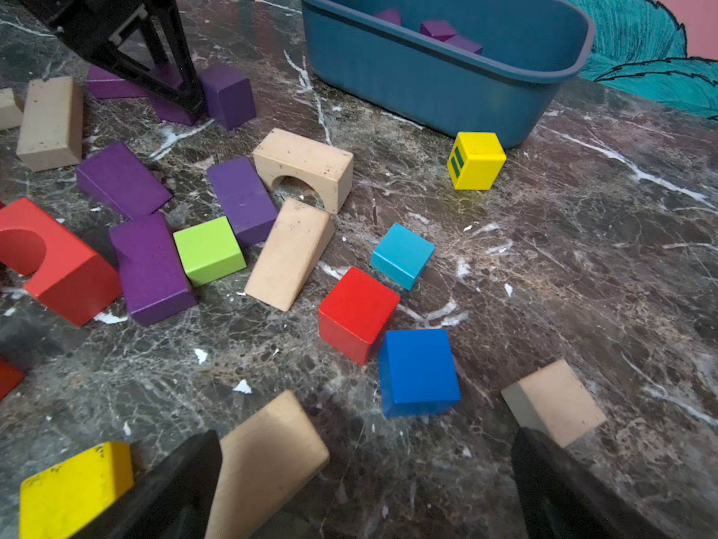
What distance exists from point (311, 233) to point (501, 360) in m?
0.127

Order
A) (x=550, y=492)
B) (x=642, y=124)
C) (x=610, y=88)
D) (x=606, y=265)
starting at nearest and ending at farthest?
1. (x=550, y=492)
2. (x=606, y=265)
3. (x=642, y=124)
4. (x=610, y=88)

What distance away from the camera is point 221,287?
17.7 centimetres

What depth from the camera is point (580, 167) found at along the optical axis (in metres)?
0.265

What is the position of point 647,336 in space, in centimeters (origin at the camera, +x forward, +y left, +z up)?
(18.1, -17.5, -3.8)

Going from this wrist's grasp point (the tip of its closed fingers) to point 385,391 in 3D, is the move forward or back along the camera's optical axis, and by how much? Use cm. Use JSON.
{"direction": "forward", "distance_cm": 4.6}

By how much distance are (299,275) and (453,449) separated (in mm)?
114

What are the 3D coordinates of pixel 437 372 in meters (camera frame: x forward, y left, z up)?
(0.129, -0.034, -0.041)

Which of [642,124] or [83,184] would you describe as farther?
[642,124]

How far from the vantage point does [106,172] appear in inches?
7.37

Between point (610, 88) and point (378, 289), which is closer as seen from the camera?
point (378, 289)

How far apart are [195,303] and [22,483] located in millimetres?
87

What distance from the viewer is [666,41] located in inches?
13.35

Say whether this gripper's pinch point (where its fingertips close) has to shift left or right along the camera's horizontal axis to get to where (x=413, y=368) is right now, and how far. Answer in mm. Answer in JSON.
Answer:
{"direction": "right", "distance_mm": 22}

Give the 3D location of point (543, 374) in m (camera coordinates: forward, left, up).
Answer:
(0.143, -0.088, -0.047)

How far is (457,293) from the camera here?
7.37 inches

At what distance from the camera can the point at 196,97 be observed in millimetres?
236

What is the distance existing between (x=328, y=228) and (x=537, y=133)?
235mm

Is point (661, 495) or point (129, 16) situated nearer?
point (661, 495)

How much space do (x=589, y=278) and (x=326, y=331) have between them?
179mm

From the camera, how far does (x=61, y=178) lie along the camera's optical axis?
0.212 m

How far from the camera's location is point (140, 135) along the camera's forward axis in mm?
242

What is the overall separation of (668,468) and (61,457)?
0.279m

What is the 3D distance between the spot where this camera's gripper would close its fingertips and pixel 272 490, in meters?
0.038

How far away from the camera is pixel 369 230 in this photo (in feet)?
0.683

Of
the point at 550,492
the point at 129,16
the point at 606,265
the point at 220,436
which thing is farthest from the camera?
the point at 606,265

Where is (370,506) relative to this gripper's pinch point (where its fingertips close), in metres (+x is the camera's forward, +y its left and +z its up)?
(0.033, -0.004, -0.041)
